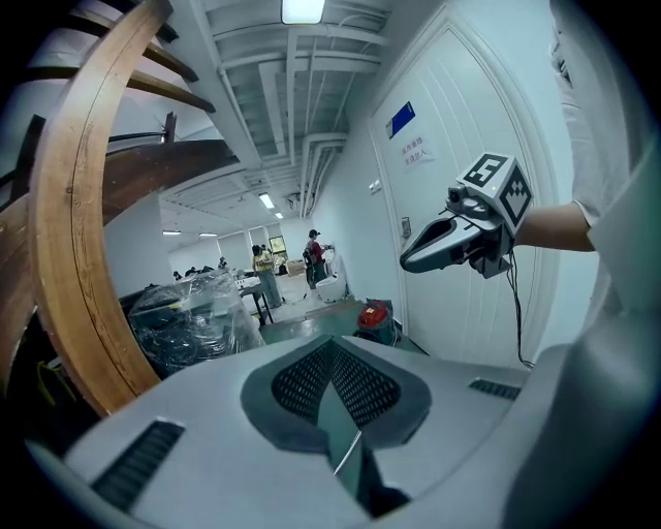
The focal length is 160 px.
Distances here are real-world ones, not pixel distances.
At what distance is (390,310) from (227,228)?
496.8cm

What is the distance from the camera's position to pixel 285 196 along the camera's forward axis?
410.1 cm

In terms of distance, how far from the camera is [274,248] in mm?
4606

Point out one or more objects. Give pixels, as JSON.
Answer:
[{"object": "wand", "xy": [353, 443]}]

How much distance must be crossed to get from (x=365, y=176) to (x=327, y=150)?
865 millimetres

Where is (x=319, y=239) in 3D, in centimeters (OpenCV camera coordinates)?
(-33.6, -65.7, 439.8)

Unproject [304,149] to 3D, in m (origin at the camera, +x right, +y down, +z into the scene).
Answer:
(-0.336, -1.391, 1.660)

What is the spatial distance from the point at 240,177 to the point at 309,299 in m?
2.909

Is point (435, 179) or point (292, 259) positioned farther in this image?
point (292, 259)

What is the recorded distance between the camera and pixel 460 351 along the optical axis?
30.72 inches

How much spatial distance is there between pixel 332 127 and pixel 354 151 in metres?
0.509

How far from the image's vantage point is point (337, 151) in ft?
6.075

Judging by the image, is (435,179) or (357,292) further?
(357,292)

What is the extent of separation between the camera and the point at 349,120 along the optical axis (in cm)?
134.5

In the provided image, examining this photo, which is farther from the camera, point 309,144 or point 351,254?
point 351,254

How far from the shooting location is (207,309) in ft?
2.093

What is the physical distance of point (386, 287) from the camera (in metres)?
1.671

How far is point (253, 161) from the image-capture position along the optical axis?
1785 millimetres
